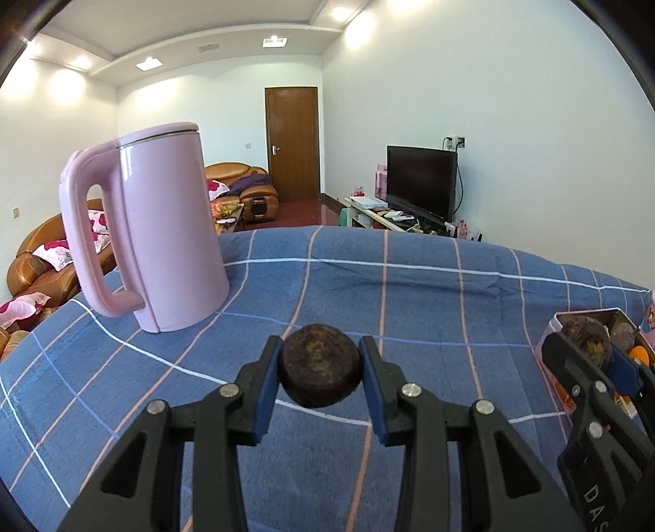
| depth reading for the pink kettle | 202 millimeters |
| depth reading for the dark brown fruit | 97 millimeters |
| the dark brown fruit width | 36 millimeters |
